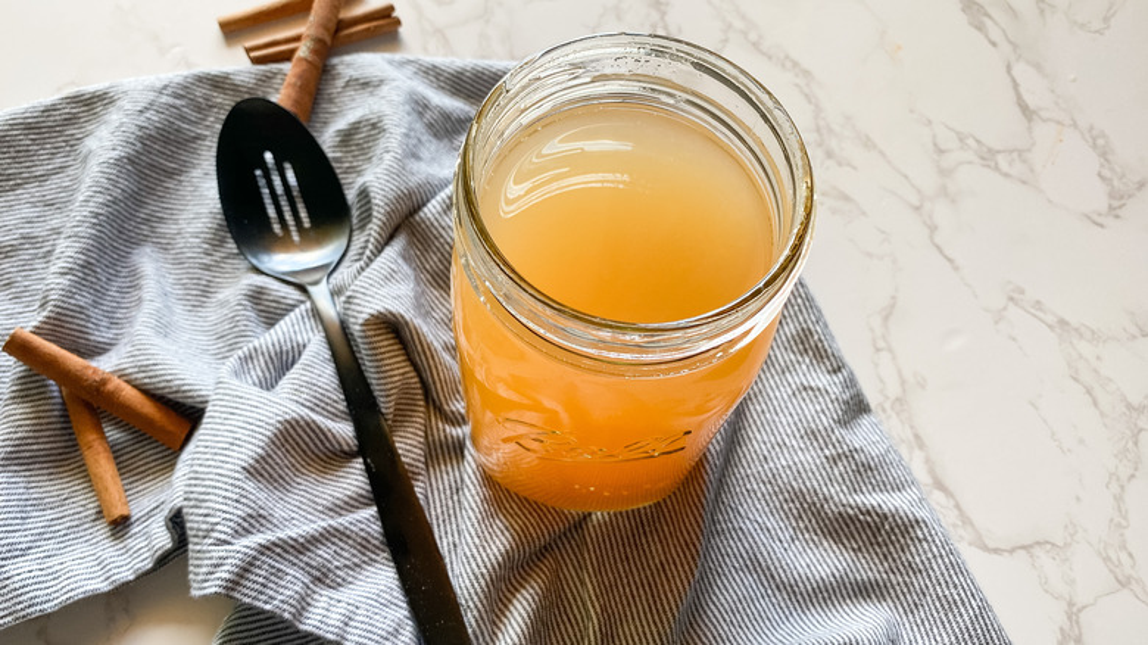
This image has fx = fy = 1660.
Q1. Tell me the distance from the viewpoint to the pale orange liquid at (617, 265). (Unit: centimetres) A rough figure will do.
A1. Estimated at 46 centimetres.

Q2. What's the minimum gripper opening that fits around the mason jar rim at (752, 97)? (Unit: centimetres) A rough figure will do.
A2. It measures about 9 centimetres.

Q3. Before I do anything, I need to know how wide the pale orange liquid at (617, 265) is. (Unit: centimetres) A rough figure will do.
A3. Approximately 9 centimetres.

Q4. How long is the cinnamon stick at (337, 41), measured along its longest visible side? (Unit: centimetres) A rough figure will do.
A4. Looks like 6 centimetres.

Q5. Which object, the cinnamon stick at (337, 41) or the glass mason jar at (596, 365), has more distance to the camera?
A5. I think the cinnamon stick.

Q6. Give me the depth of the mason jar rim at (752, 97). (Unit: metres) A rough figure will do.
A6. The mason jar rim at (752, 97) sits about 0.45 metres away.

